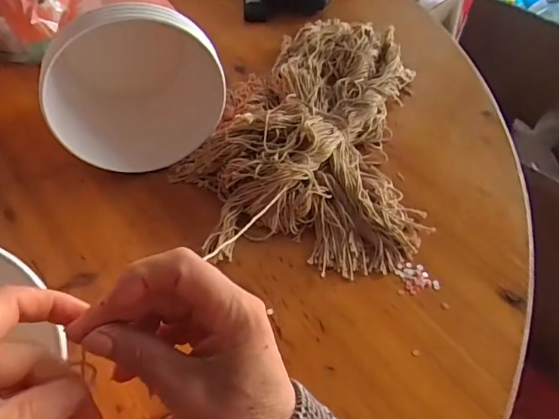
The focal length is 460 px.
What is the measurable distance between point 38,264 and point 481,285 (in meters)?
0.40

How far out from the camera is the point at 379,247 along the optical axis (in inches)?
17.04

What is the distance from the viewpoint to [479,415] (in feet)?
1.14

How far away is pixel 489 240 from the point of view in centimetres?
45.4

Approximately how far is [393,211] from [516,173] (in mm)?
169

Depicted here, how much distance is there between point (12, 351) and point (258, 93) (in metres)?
0.38

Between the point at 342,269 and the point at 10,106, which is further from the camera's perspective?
the point at 10,106

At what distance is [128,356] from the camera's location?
0.693 feet

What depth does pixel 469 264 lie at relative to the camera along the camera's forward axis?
1.425ft

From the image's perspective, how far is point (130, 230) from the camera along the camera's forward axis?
1.458 ft

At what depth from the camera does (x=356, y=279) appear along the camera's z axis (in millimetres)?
417

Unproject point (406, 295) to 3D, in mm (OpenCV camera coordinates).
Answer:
(114, 78, 410)

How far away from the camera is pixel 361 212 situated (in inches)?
17.45

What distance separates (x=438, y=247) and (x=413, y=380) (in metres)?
0.13

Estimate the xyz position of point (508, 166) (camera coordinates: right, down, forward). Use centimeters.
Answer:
(25.8, -4.8, 51.3)

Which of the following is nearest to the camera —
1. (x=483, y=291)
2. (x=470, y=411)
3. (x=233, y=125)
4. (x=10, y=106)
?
(x=470, y=411)

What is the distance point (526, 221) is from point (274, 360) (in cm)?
36.2

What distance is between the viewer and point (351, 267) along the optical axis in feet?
1.39

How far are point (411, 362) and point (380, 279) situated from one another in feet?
0.25

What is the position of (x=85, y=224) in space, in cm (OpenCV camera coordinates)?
(-18.7, 1.5, 43.9)

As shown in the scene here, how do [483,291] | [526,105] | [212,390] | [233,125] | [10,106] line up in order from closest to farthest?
1. [212,390]
2. [483,291]
3. [233,125]
4. [10,106]
5. [526,105]

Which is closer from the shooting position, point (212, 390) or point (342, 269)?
point (212, 390)

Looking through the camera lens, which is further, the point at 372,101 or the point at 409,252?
the point at 372,101
